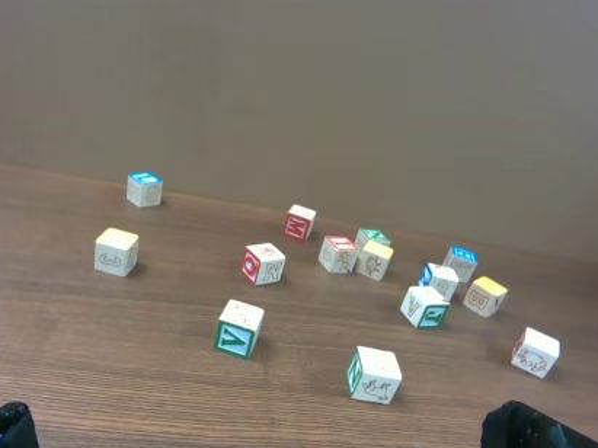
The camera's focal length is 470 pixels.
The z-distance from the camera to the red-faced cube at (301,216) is 22.0 inches.
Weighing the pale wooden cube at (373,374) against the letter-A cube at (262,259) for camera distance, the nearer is the pale wooden cube.
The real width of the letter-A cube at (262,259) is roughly 1.6 inches.
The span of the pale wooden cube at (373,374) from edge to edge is 1.6 inches.
